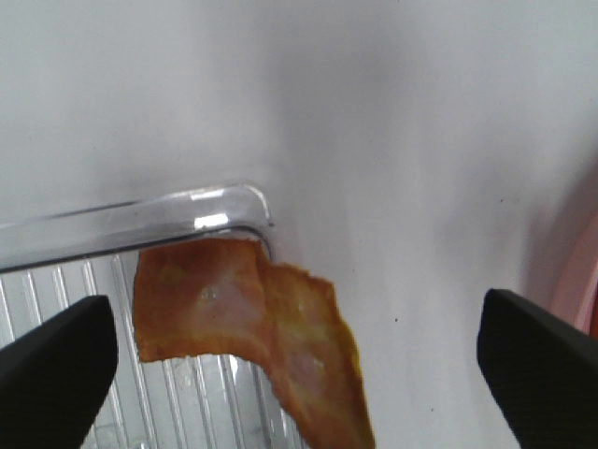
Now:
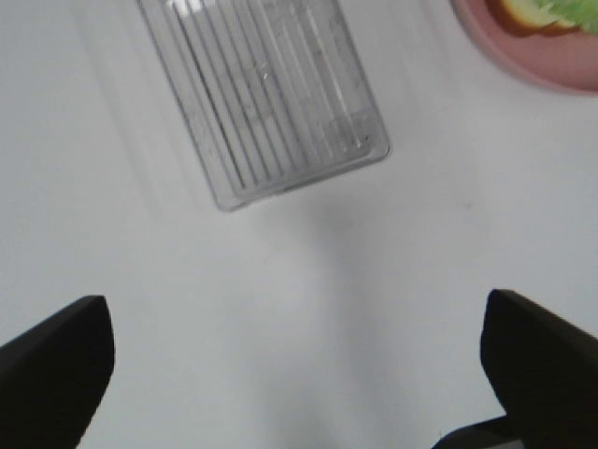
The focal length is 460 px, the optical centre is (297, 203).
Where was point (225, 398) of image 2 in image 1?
out of view
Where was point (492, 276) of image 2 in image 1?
out of view
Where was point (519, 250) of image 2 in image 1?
out of view
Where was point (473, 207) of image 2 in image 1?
out of view
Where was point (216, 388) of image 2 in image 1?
out of view
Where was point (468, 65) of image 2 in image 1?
out of view
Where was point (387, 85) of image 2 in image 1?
out of view
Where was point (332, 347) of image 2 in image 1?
out of view
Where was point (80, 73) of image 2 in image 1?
out of view
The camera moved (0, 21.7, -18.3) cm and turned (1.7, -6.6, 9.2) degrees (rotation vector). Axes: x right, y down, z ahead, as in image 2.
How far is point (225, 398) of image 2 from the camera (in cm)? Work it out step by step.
Same point in image 1: out of view, so can't triangulate
Estimated depth: about 37.6 cm
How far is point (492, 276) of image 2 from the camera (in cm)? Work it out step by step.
Same point in image 1: out of view, so can't triangulate
Estimated depth: about 36.4 cm
